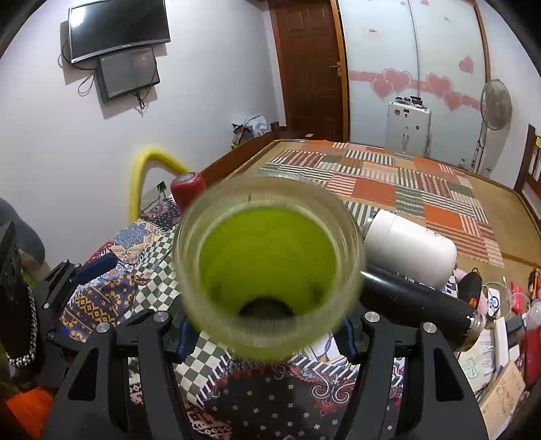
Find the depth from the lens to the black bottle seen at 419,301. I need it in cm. about 16.3 cm
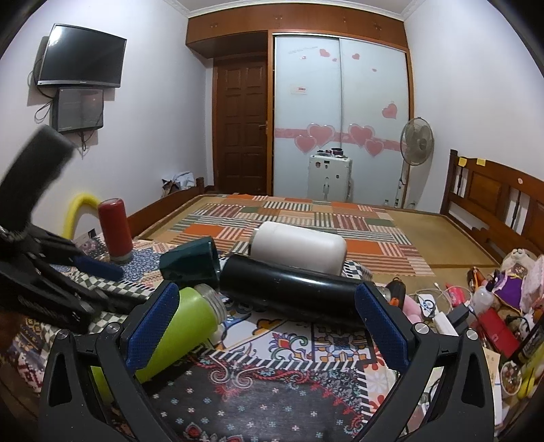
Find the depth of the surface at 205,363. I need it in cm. about 17.8 cm
